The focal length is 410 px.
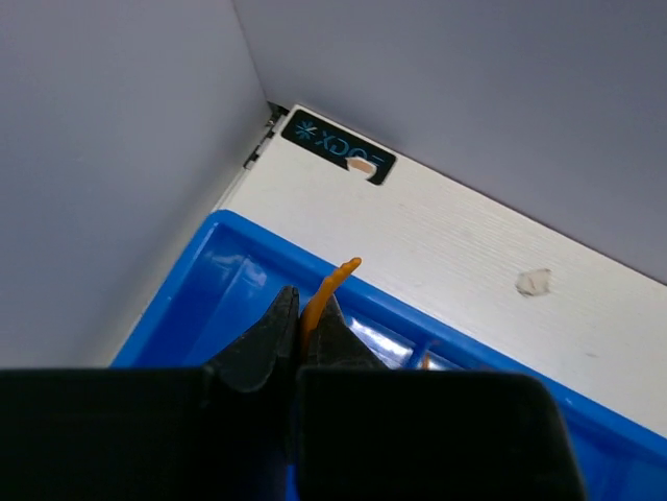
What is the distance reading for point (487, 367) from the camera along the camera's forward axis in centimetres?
25.3

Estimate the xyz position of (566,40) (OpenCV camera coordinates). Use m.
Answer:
(0.120, -0.107, 0.202)

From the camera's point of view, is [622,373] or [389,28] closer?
[389,28]

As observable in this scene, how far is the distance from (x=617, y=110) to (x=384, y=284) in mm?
197

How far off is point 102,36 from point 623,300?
1.363 feet

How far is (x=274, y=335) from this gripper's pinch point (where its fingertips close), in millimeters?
51

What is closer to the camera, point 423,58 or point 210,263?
point 423,58

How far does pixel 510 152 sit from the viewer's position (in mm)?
298

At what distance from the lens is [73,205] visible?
27.0cm

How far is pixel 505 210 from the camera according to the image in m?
0.356

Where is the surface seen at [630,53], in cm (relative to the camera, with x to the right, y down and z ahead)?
(14.4, -9.5, 19.1)

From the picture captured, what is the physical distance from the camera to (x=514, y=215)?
35.5 centimetres

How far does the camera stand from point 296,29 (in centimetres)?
30.4

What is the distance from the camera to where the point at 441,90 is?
280 mm

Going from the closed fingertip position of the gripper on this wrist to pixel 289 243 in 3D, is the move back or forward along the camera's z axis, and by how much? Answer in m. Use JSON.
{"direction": "forward", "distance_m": 0.125}

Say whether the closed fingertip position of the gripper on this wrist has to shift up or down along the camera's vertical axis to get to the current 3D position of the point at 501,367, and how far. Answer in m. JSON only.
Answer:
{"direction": "down", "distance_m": 0.051}

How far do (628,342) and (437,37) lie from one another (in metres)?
0.276

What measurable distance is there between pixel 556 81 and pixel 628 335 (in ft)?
0.718

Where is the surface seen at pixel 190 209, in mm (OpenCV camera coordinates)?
(-130, -43, 393)

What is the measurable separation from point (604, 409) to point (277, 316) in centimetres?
22.3

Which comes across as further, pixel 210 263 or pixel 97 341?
pixel 97 341

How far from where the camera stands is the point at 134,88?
0.269 metres

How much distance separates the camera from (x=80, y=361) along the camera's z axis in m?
0.354

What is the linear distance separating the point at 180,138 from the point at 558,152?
0.925ft

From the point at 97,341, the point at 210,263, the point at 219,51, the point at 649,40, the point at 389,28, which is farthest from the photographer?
the point at 97,341

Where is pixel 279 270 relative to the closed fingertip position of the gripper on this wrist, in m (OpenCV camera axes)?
(-0.033, -0.003, 0.198)

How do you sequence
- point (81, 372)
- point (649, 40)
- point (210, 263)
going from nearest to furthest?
point (81, 372) < point (649, 40) < point (210, 263)
